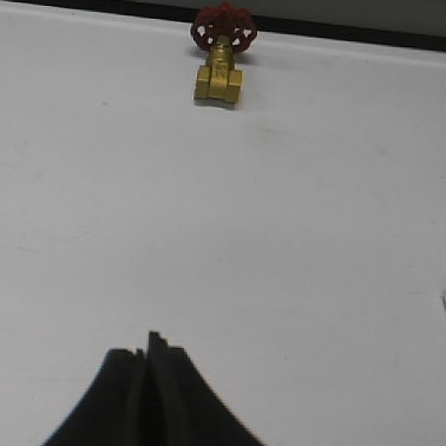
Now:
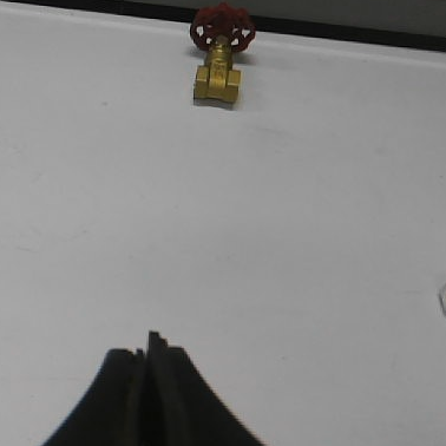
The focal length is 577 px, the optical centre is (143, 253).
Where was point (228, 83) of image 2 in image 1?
[229, 83]
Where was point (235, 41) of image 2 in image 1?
[236, 41]
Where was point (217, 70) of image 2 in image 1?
[219, 70]
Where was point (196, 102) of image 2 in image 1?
[197, 102]
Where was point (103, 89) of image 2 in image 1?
[104, 89]
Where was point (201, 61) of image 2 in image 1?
[202, 62]
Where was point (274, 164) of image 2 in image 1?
[275, 164]
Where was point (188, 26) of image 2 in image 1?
[189, 26]
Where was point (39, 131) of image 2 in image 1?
[40, 131]
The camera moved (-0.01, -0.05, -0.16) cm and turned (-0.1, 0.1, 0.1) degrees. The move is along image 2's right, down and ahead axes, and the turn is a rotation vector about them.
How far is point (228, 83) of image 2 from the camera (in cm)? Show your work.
Same point in image 1: (229, 83)
Lens distortion: small
Corrected for the turn = (229, 83) rotated by (0.1, -0.1, -0.1) degrees = (228, 82)
Parallax in y = 82 − 83 = -1 px, too small to triangulate
Estimated depth ≈ 42.7 cm
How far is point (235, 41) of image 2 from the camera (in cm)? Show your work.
Same point in image 1: (236, 41)
Lens distortion: small
Corrected for the turn = (236, 41) rotated by (0.1, -0.1, -0.1) degrees = (235, 40)
Parallax in y = 40 − 41 = -1 px, too small to triangulate
Estimated depth ≈ 46.7 cm
